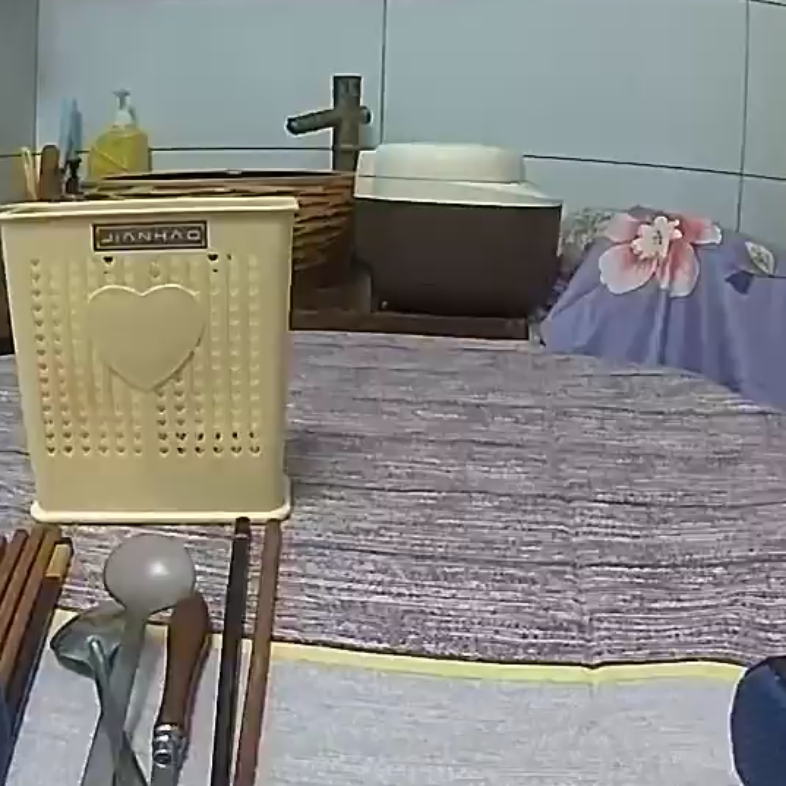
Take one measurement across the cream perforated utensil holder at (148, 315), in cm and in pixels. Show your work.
True span ~ 13.1 cm
Edge pixels: (16, 359), (287, 359)
Span in pixels = 287 - 16 = 271 px
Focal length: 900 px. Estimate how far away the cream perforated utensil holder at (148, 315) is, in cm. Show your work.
Depth = focal length * true span / span in pixels = 900 * 13.1 / 271 = 43.5 cm
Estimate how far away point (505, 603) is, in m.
0.366
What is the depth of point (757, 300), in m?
0.930
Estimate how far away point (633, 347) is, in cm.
93.2
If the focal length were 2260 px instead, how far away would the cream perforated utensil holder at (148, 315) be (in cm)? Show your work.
Depth = focal length * true span / span in pixels = 2260 * 13.1 / 271 = 109.2 cm
